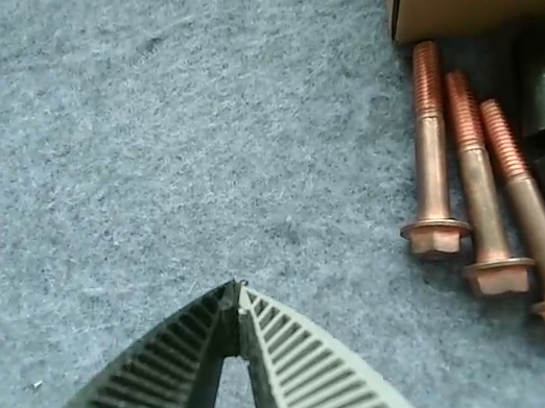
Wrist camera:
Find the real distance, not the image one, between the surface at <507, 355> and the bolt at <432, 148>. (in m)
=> about 0.067 m
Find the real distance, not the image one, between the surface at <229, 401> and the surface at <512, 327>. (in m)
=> about 0.092 m
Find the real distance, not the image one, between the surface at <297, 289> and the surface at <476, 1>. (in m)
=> about 0.106 m
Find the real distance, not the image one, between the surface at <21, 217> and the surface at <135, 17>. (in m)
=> about 0.094 m
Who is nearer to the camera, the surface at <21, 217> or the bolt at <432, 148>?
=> the bolt at <432, 148>
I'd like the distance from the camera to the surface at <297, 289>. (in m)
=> about 0.158 m
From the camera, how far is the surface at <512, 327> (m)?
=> about 0.143 m
